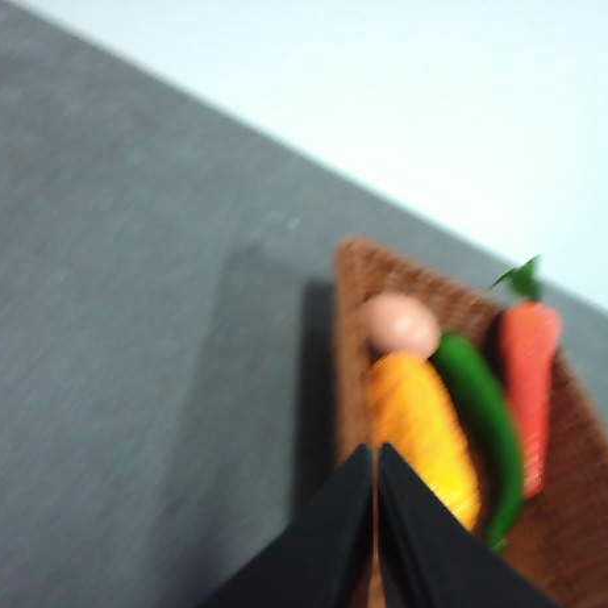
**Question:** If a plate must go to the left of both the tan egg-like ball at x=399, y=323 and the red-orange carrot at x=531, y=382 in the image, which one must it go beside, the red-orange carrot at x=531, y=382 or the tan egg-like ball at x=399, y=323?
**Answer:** the tan egg-like ball

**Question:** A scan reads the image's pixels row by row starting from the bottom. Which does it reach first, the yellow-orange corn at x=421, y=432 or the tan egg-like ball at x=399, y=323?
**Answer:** the yellow-orange corn

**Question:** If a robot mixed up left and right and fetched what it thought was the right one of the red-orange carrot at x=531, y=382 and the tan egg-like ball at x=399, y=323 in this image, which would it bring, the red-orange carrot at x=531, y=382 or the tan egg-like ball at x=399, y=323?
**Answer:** the tan egg-like ball

